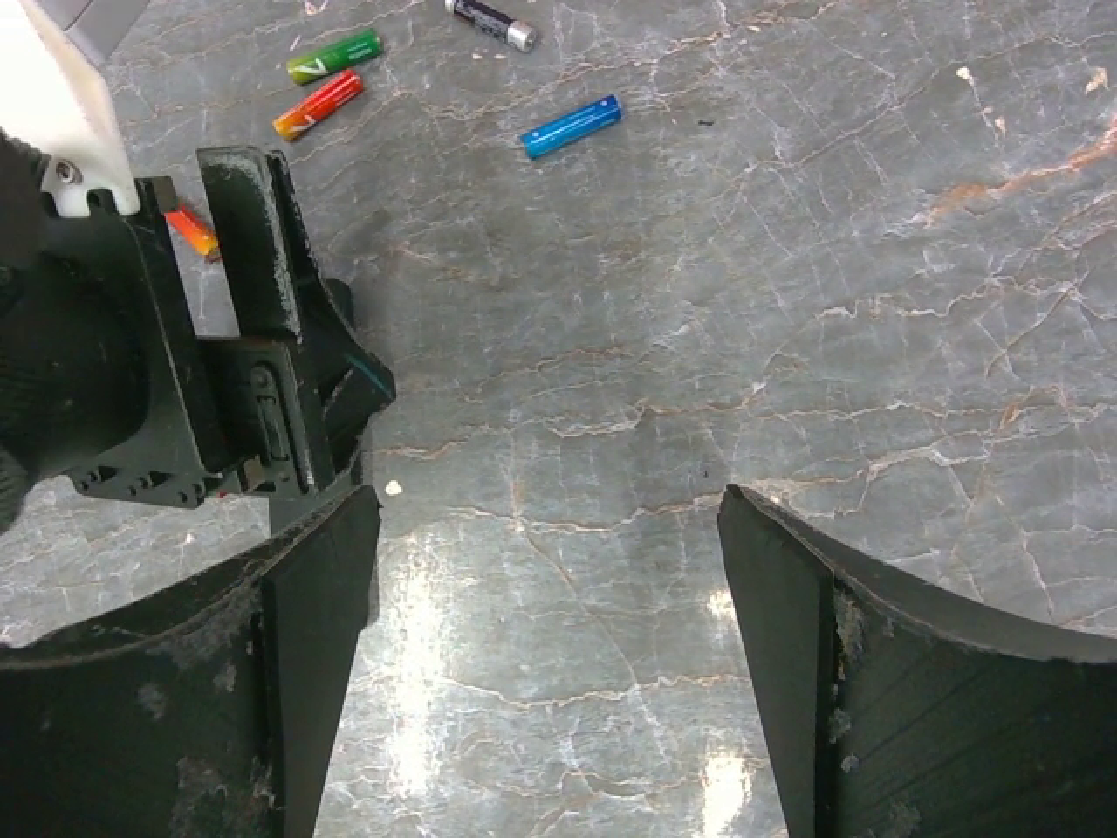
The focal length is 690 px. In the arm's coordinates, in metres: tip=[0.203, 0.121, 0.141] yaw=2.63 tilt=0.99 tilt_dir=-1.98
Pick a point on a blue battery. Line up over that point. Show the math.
Blue battery: at (541, 140)
Spot straight below the gripper: (600, 494)
Gap right in the picture ~ -0.020 m
Gap up in the picture ~ 0.147 m
Picture right, in the arm's axes = (cos(yaw), sin(yaw)) = (cos(2.63), sin(2.63)) = (-0.872, 0.490)
Picture up, in the arm's axes = (-sin(yaw), cos(yaw)) = (-0.490, -0.872)
Move = gap right * picture right + gap up * picture up = -0.020 * (-0.872, 0.490) + 0.147 * (-0.490, -0.872) = (-0.055, -0.138) m
Target = tip + move = (0.203, 0.121) + (-0.055, -0.138) = (0.148, -0.017) m
Length of the move = sqrt((-0.055)**2 + (-0.138)**2) = 0.149 m
Already lined up (within 0.02 m)? 0.149 >= 0.02, so no
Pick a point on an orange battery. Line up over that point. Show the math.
Orange battery: at (342, 86)
Spot straight below the gripper: (600, 494)
Gap right in the picture ~ -0.109 m
Gap up in the picture ~ 0.180 m
Picture right, in the arm's axes = (cos(yaw), sin(yaw)) = (cos(2.63), sin(2.63)) = (-0.872, 0.490)
Picture up, in the arm's axes = (-sin(yaw), cos(yaw)) = (-0.490, -0.872)
Move = gap right * picture right + gap up * picture up = -0.109 * (-0.872, 0.490) + 0.180 * (-0.490, -0.872) = (0.007, -0.210) m
Target = tip + move = (0.203, 0.121) + (0.007, -0.210) = (0.210, -0.089) m
Length of the move = sqrt(0.007**2 + (-0.210)**2) = 0.210 m
Already lined up (within 0.02 m)? 0.210 >= 0.02, so no
